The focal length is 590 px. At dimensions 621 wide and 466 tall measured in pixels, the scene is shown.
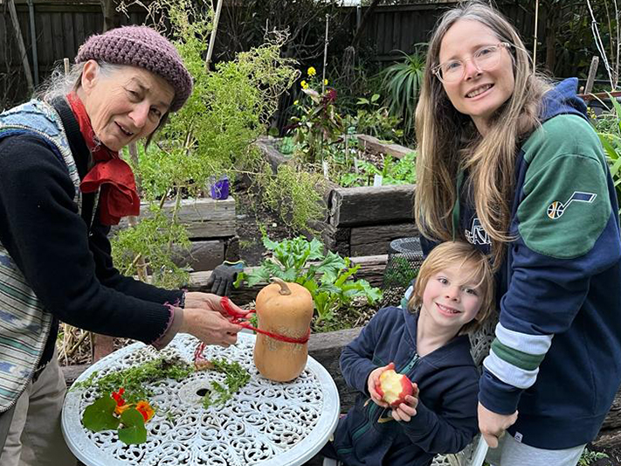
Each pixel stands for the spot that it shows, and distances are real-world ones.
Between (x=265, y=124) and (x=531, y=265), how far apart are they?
1409 millimetres

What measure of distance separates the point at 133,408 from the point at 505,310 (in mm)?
970

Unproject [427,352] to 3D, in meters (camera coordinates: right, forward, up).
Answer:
(0.32, 1.61, -0.32)

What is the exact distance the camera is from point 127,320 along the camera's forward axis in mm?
1341

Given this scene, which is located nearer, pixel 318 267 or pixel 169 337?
pixel 169 337

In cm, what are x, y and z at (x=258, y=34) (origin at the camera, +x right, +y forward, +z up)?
(-71, 790, 268)

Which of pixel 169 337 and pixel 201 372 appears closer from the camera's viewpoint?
pixel 169 337

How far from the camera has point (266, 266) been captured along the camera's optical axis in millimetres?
2456

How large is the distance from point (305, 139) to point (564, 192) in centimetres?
376

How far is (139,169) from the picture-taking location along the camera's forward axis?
2.06 meters

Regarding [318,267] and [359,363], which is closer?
[359,363]

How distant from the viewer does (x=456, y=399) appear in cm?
154

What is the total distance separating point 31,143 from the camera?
45.9 inches

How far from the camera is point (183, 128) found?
2072mm

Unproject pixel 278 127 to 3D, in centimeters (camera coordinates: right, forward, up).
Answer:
(-41, 748, 135)

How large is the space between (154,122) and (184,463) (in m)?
0.83

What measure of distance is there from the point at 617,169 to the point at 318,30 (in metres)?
6.33

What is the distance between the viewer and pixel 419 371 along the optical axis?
5.16 ft

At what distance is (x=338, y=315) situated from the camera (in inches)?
108

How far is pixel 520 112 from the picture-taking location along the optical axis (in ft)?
4.45

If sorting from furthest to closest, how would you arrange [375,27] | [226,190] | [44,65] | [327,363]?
[375,27] > [44,65] > [226,190] > [327,363]

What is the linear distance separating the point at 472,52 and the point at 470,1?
40 centimetres

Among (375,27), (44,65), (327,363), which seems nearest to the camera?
(327,363)
